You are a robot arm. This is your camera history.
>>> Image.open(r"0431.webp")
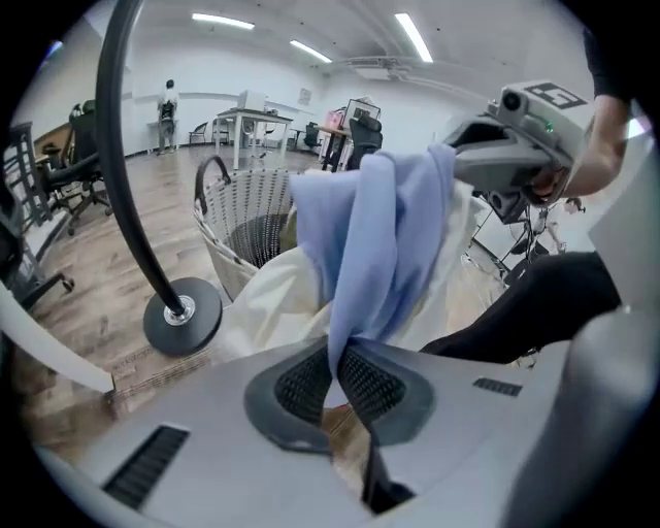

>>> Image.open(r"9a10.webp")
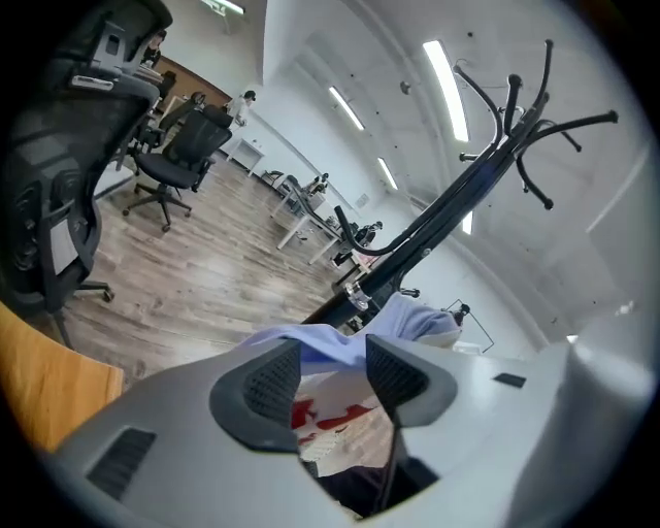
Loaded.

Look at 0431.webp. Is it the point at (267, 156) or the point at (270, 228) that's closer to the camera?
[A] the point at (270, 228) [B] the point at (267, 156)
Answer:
[A]
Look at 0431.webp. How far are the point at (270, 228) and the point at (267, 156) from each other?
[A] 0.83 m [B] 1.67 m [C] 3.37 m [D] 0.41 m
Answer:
[C]
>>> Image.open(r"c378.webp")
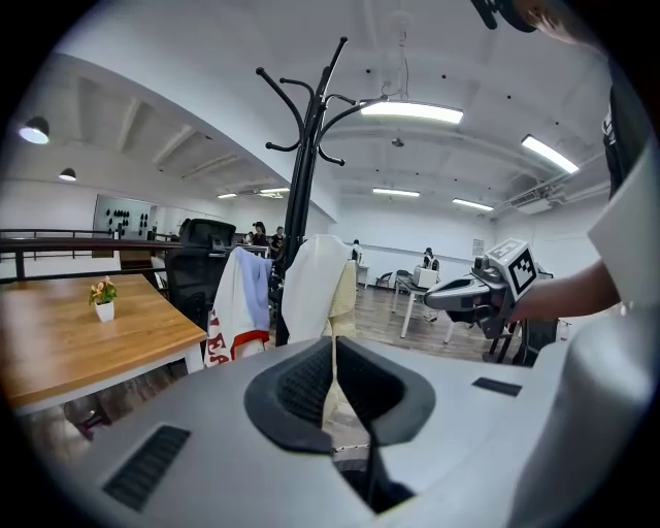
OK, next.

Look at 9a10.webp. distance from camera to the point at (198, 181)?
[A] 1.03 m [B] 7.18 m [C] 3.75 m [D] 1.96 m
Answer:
[A]
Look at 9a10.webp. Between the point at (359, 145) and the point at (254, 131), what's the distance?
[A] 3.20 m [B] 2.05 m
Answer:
[A]
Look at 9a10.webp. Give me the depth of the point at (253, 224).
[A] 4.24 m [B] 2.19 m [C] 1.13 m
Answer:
[B]
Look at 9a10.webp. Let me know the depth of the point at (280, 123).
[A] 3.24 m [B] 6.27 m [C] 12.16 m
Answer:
[A]
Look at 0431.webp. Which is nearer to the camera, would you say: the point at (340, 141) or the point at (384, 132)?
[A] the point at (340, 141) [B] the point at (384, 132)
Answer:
[A]
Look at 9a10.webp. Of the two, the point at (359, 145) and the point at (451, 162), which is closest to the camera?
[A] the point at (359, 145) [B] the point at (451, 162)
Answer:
[B]
